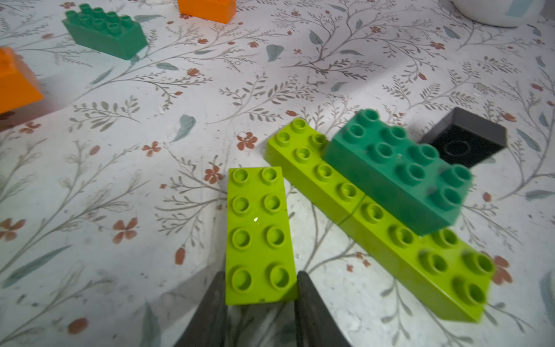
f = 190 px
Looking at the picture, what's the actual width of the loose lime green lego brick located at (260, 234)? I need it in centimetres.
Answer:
3.1 cm
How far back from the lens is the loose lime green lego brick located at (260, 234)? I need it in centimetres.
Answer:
9.5 cm
